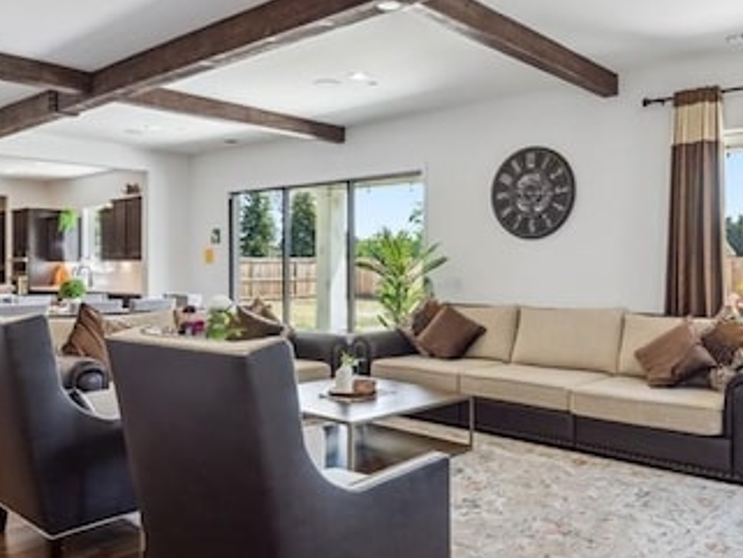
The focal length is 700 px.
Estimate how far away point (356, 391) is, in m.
4.33
